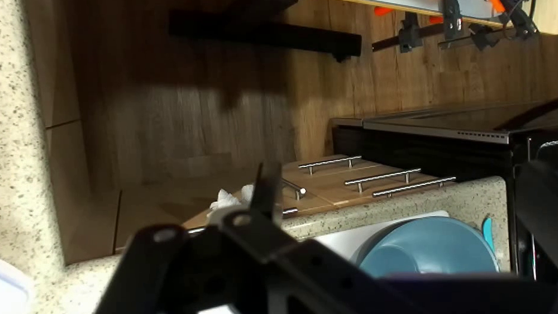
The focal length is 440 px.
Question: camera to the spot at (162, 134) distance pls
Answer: approximately 1.46 meters

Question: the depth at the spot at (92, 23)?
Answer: approximately 1.35 meters

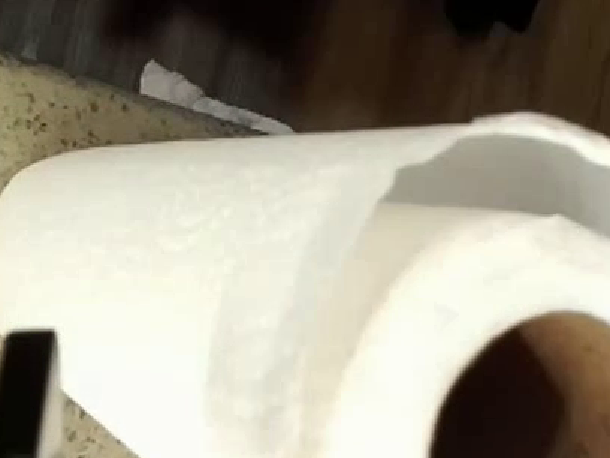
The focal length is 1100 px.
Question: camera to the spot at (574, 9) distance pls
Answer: approximately 1.59 meters

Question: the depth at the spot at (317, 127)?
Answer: approximately 1.43 meters

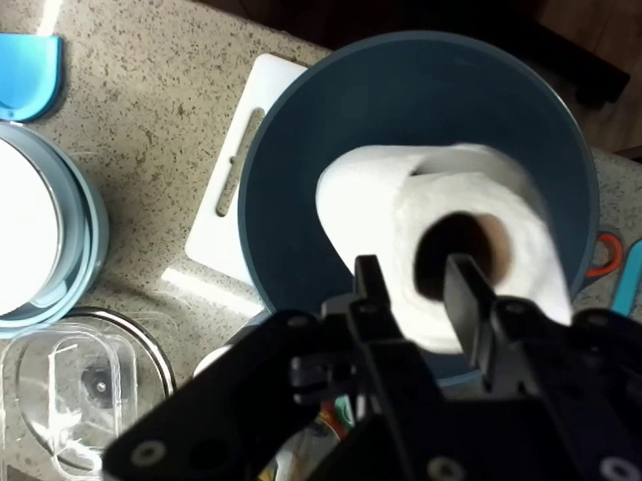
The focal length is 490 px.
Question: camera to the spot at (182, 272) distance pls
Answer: approximately 0.57 meters

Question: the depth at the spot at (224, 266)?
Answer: approximately 0.56 meters

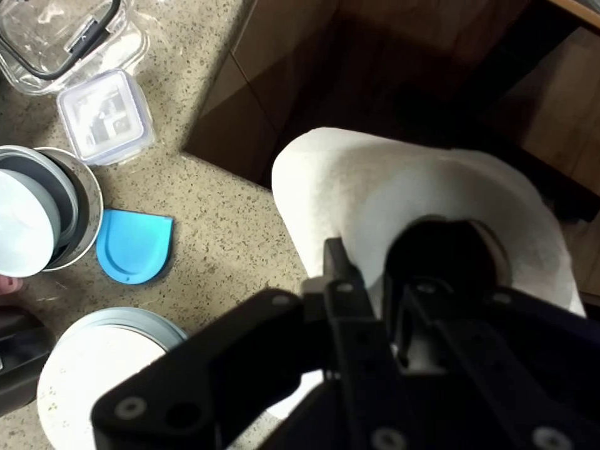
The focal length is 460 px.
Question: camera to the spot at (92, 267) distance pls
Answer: approximately 0.66 meters

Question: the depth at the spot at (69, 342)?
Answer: approximately 0.50 meters

